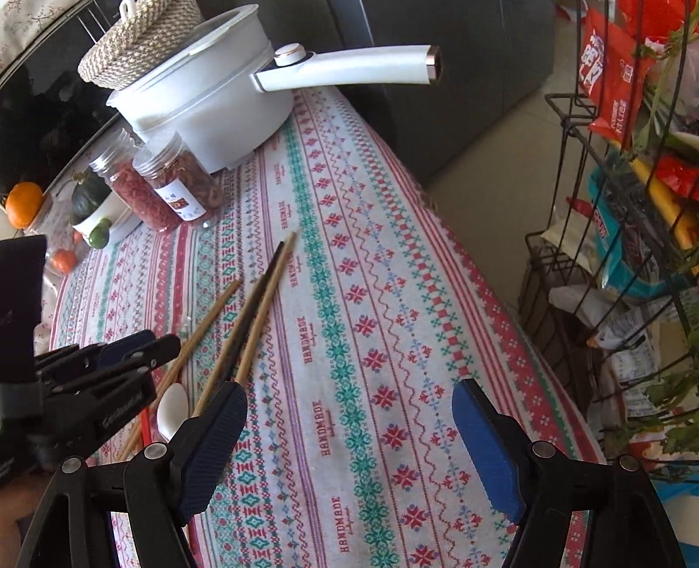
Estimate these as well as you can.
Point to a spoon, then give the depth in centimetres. column 172, row 411, 23.8cm
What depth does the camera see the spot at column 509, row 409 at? 18.2cm.
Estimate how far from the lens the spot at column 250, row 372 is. 25.2cm.
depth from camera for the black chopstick 28.1cm.
